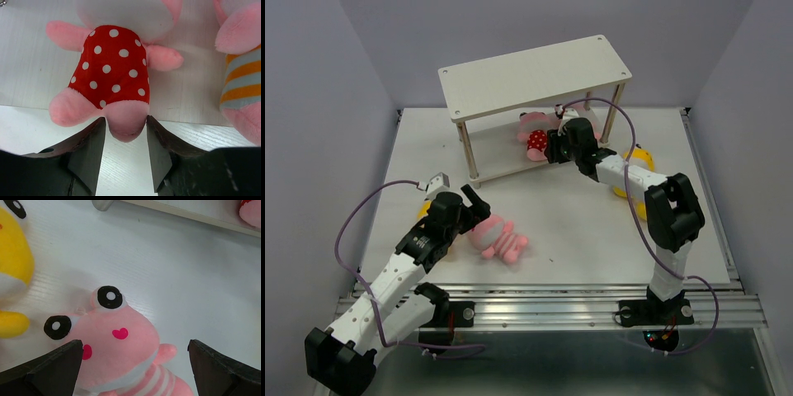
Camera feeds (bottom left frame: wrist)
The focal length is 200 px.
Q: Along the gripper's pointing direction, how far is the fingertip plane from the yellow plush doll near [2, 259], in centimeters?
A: 5.6 cm
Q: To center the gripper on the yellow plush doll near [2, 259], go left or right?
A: Left
